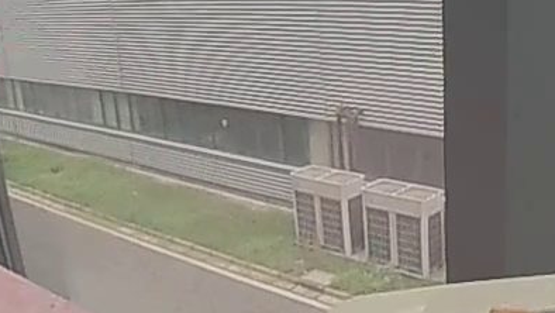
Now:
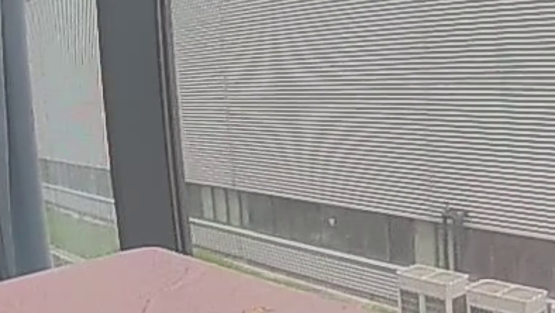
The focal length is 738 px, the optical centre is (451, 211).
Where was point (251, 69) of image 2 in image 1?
out of view
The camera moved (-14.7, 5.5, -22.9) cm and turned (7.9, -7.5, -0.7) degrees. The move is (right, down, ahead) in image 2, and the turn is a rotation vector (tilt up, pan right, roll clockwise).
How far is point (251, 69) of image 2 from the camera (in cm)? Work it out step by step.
Match in image 1: out of view, so can't triangulate
Depth by eye ~ 165.8 cm
